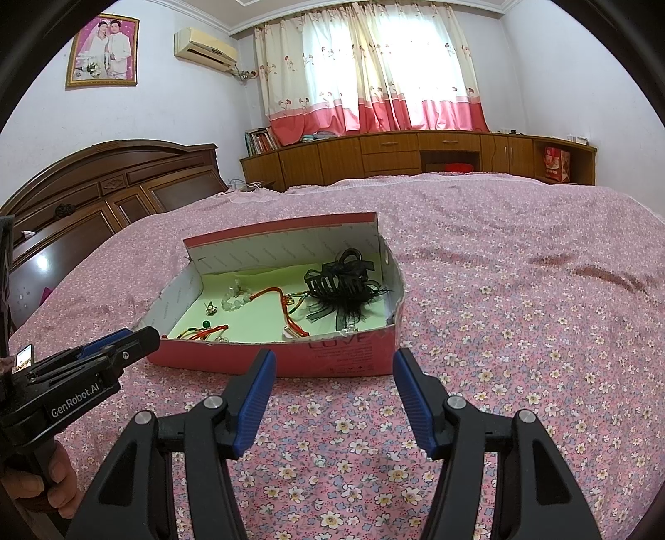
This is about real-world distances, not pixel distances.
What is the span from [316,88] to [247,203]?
1807 mm

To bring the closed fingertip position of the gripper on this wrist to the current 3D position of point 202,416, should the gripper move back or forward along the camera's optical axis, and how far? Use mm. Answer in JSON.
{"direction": "back", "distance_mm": 64}

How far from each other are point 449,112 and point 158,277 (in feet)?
8.78

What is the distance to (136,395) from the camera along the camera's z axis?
0.20 meters

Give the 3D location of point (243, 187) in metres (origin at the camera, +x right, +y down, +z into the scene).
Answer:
(-0.733, -0.825, 1.888)

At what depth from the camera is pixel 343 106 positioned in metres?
2.03

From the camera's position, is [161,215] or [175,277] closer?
[175,277]

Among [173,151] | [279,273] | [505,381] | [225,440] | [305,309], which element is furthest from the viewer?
[173,151]

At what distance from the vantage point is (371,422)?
15.5cm

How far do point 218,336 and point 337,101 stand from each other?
2.56 metres

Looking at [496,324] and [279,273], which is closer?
[496,324]

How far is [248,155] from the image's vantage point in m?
2.27

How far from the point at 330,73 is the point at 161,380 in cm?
274.8

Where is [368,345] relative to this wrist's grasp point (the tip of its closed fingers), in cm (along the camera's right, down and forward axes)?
(2.3, 0.4, 4.8)

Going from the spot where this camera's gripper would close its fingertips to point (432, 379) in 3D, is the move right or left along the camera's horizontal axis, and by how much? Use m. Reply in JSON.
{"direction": "right", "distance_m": 0.035}

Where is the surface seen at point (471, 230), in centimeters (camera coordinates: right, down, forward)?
(22.6, -9.5, 36.5)

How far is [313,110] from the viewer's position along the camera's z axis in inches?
80.77

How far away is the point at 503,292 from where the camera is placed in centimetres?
22.9

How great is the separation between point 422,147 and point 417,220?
1.92m

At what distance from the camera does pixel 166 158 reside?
3.907 ft

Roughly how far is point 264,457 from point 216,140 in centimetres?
232.4

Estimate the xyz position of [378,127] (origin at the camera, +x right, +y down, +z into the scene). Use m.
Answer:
(0.439, -1.560, 2.088)

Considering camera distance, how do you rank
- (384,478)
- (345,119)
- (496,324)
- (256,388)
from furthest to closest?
(345,119) > (496,324) > (384,478) > (256,388)

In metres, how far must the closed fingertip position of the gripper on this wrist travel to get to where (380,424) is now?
0.07

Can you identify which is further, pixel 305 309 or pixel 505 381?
pixel 305 309

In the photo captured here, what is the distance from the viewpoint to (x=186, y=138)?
4.602 ft

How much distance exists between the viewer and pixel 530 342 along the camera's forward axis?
6.63 inches
